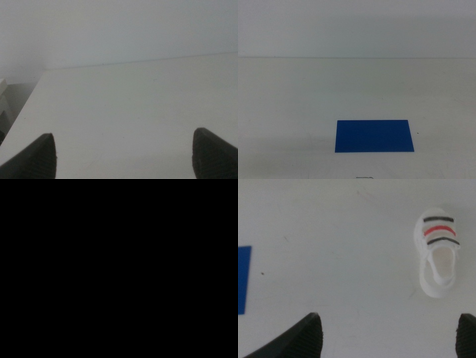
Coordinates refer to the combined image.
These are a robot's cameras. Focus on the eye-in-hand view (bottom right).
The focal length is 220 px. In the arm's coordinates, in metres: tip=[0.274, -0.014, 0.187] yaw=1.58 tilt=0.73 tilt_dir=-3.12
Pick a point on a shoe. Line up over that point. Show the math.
Shoe: pixel (438, 253)
Where the gripper would land: (384, 347)
Error right in the image ≈ 0.065 m
Error up in the image ≈ 0.103 m
Image right, in the arm's axes = (cos(yaw), sin(yaw)) = (cos(1.58), sin(1.58)) = (-0.009, 1.000)
Image up, in the arm's axes = (-sin(yaw), cos(yaw)) = (-1.000, -0.009)
Move = error right × image right + error up × image up = 0.065 × (-0.009, 1.000) + 0.103 × (-1.000, -0.009) = (-0.104, 0.064) m
New position = tip + move = (0.274, -0.014) + (-0.104, 0.064) = (0.170, 0.050) m
Distance to move = √((-0.104)² + 0.064²) = 0.122 m
Lined up to begin with (within 0.02 m)? 0.122 ≥ 0.02, so no
